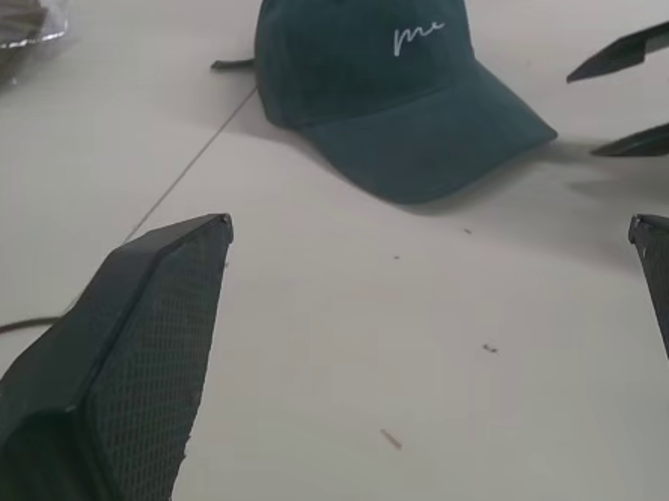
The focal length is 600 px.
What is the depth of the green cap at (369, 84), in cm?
44.0
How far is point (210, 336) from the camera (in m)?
0.090
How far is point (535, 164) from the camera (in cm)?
40.8
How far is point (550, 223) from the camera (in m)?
0.360
